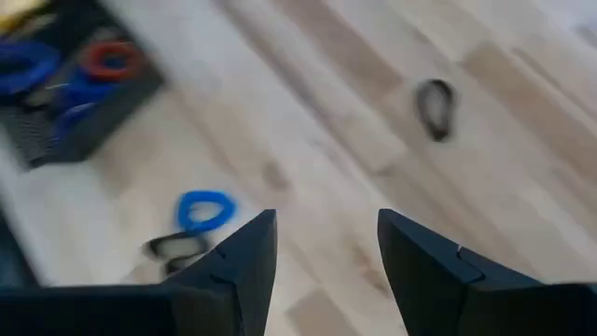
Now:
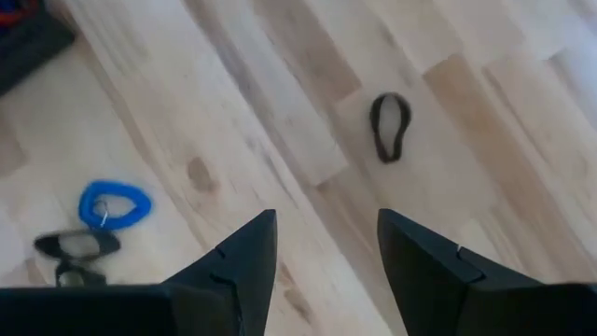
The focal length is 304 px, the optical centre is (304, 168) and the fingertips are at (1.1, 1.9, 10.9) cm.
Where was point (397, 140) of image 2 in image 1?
[445, 119]
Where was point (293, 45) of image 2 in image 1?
[337, 56]
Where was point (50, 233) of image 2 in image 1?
[154, 239]
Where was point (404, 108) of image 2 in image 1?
[446, 91]
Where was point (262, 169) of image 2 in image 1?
[327, 164]
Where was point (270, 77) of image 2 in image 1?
[324, 86]
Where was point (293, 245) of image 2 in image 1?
[366, 229]
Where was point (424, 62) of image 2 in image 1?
[456, 51]
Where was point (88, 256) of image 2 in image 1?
[185, 256]
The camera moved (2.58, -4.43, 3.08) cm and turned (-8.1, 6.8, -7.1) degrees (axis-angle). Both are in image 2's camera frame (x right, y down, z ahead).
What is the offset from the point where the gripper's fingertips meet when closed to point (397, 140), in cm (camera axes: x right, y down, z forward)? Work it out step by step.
Same point in image 1: (445, 119)
Lens distortion: small
Without the rotation = (445, 119) rotated by (8.1, -6.8, 7.1) degrees = (414, 93)
Shift in y = 93 - 140 = -47 px
Pixels from centre = 93 - 168 = -75 px
Depth = (focal length × move down - pixels from centre × move ahead) / shift = (304 × (-4.43) - (-75) × 3.08) / (-47) = (-1346.72 - (-231)) / (-47) = -1115.72 / (-47) = 23.7 cm
Right of the camera = (x - centre x) × depth / focal length = (397 - 304) × 23.7 / 304 = 7.3 cm
Down from the camera = (y - centre y) × depth / focal length = (140 - 168) × 23.7 / 304 = -2.2 cm
Offset = (right, down, depth) - fingertips = (7.3, -2.2, 23.7) - (1.1, 1.9, 10.9) = (6.2, -4.1, 12.8) cm
Would closing now pinch that exact spot? no
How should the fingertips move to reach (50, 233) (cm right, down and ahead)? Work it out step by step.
Same point in image 1: (154, 239)
Lens distortion: small
Without the rotation = (154, 239) rotated by (8.1, -6.8, 7.1) degrees = (104, 176)
Shift in y = 176 - 233 = -57 px
Pixels from centre = 176 - 168 = 8 px
Depth = (focal length × move down - pixels from centre × move ahead) / shift = (304 × (-4.43) - 8 × 3.08) / (-57) = (-1346.72 - 24.64) / (-57) = -1371.36 / (-57) = 24.1 cm
Right of the camera ≈ -20.5 cm
Down from the camera ≈ 5.2 cm
Offset = (right, down, depth) - fingertips = (-20.5, 5.2, 24.1) - (1.1, 1.9, 10.9) = (-21.6, 3.3, 13.2) cm
Would closing now pinch that exact spot? no
